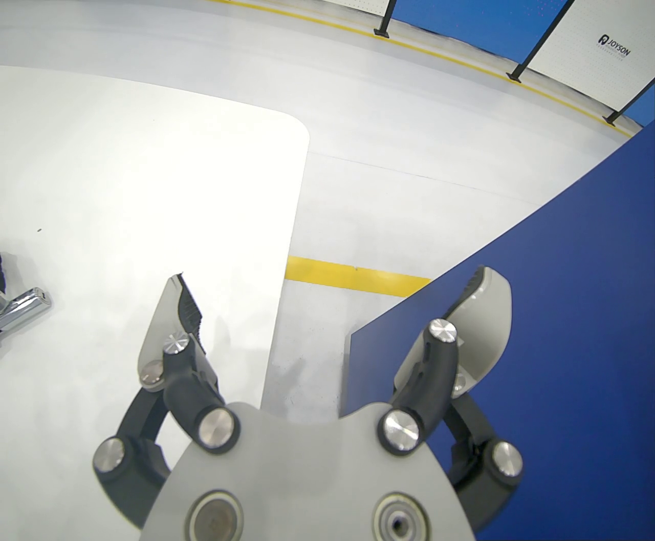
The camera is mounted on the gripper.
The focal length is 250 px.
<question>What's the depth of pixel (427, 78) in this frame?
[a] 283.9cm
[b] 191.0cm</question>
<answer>b</answer>
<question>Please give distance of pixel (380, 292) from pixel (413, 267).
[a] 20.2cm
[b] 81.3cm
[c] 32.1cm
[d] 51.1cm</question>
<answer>a</answer>
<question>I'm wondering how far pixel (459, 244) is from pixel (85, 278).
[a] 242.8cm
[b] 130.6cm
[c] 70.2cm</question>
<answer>b</answer>
